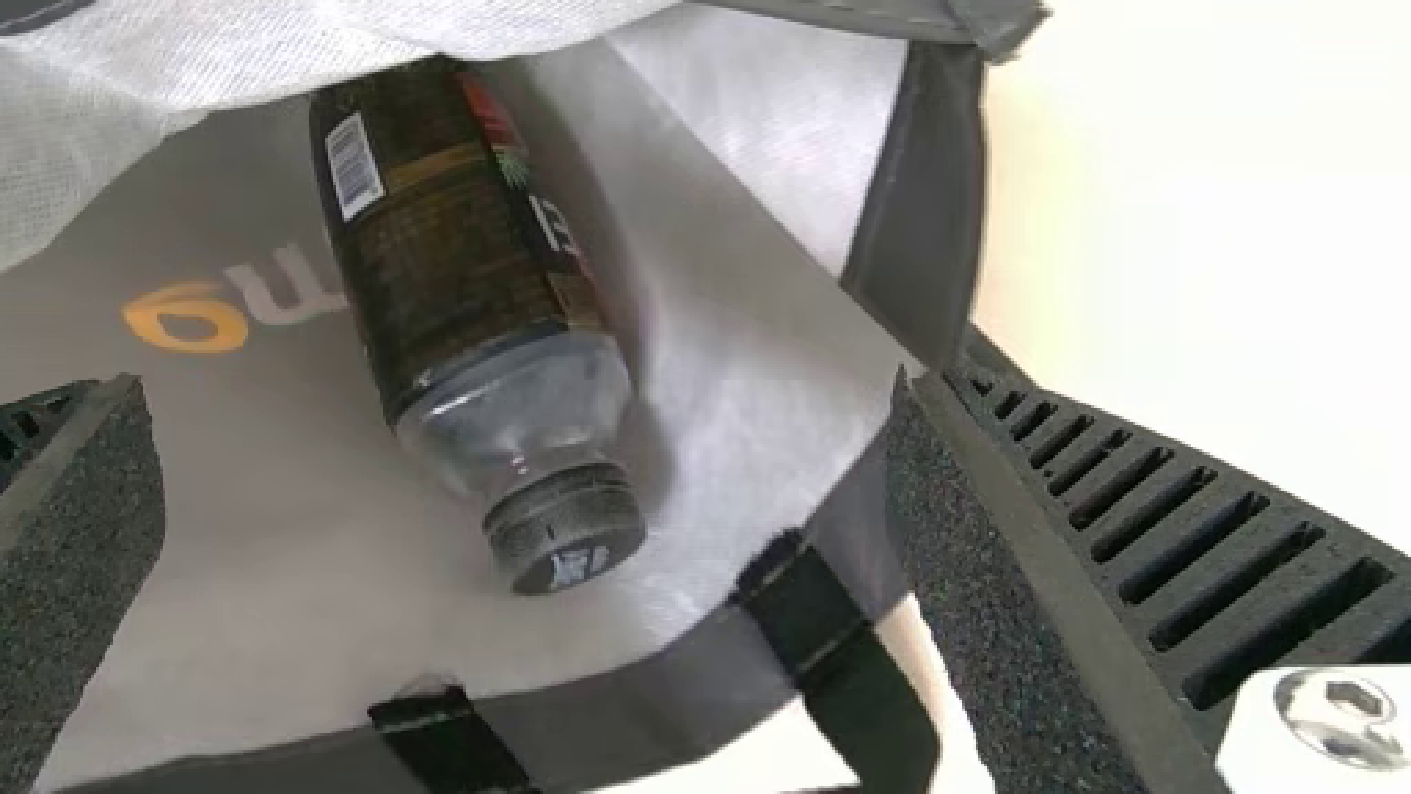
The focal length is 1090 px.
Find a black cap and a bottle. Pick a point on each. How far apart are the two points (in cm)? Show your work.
Black cap: at (560, 530), depth ~ 26.7 cm
Bottle: at (489, 343), depth ~ 27.8 cm
Difference in the image plane ~ 5.0 cm
Depth difference = 27.8 - 26.7 = 1.1 cm
Distance = sqrt(difference in the image plane**2 + depth difference**2) = sqrt(5.0**2 + 1.1**2) = 5.1 cm
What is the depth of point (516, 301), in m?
0.282
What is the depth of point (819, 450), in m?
0.284
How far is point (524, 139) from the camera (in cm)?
34.3
